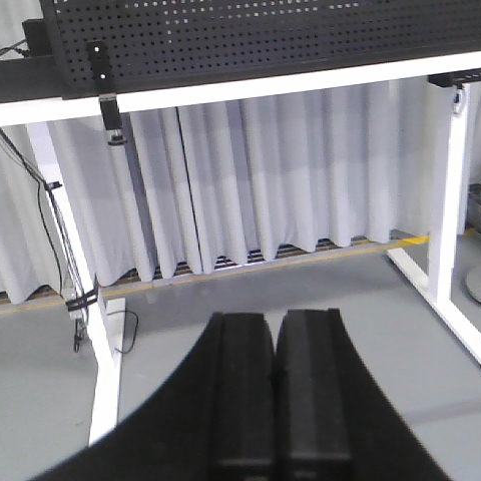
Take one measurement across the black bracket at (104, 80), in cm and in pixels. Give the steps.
Actual size ≈ 18.2 cm
Opposite edges: (95, 41), (119, 144)
Size in the image = √((119 − 95)² + (144 − 41)²) = 106 px
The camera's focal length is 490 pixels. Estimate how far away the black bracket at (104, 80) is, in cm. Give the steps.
Depth = focal length × actual size / size in the image = 490 × 18.2 / 106 = 84.1 cm
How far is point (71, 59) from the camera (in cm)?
87.2
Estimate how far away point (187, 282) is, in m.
1.863
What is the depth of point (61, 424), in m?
1.302
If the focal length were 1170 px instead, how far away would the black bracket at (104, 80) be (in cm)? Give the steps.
Depth = focal length × actual size / size in the image = 1170 × 18.2 / 106 = 200.9 cm
